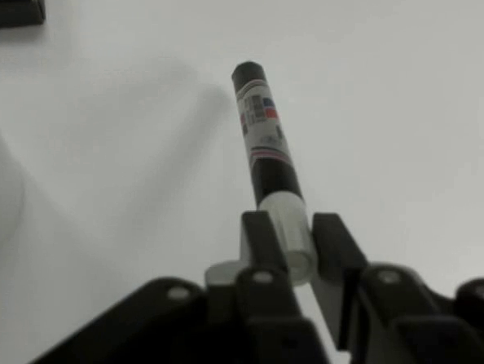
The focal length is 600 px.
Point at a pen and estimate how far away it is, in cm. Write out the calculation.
Pixel: (272, 170)
Edges: (252, 179), (294, 167)
Size in the image = √((294 - 252)² + (179 - 167)²) = 44 px
True size ≈ 1.5 cm
Depth = focal length × true size / size in the image = 600 × 1.5 / 44 = 20.5 cm
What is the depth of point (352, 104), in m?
0.33
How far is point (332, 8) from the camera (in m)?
0.33
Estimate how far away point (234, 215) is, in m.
0.31
